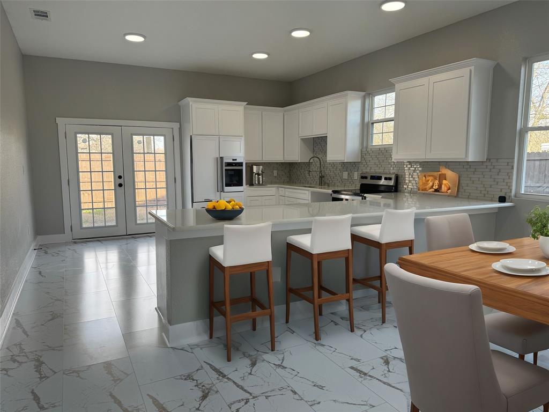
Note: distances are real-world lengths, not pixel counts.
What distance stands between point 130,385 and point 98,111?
5.12m

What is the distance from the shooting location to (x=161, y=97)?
658 cm

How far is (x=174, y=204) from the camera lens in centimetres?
692

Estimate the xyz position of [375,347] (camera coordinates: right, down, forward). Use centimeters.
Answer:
(72, 102, 272)

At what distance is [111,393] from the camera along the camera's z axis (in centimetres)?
219

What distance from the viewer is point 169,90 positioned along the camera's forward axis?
662 cm

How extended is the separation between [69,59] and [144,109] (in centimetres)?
130

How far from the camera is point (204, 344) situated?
2812 mm

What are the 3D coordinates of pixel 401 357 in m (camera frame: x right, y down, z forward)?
(0.87, 1.03, 2.58)

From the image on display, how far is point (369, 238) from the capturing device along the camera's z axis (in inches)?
125

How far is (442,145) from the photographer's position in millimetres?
4266

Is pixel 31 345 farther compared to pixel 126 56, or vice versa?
pixel 126 56

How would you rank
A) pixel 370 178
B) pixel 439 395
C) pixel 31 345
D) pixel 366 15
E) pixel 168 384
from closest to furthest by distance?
pixel 439 395 < pixel 168 384 < pixel 31 345 < pixel 366 15 < pixel 370 178

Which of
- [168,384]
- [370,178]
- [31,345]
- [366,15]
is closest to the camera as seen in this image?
[168,384]

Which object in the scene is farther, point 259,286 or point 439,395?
point 259,286

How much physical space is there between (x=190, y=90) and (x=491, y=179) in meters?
5.01

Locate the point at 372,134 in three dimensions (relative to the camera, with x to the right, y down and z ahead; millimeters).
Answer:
(1495, -1080, 5773)

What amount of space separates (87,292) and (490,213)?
14.1 ft

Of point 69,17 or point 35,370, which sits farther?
point 69,17

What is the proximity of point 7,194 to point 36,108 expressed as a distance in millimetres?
2776

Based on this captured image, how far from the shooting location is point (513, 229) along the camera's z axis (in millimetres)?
3955

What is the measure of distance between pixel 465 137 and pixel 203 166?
13.1 feet

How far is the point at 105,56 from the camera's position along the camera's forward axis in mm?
5832
